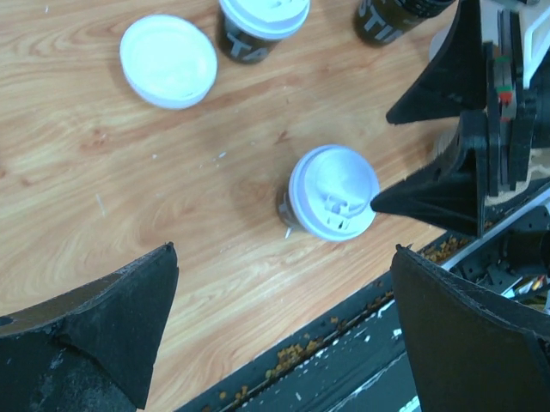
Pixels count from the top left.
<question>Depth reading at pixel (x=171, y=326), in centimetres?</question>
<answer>37.1 cm.</answer>
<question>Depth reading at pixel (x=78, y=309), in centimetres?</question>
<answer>8.3 cm.</answer>
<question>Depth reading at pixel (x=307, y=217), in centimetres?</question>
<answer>32.7 cm.</answer>
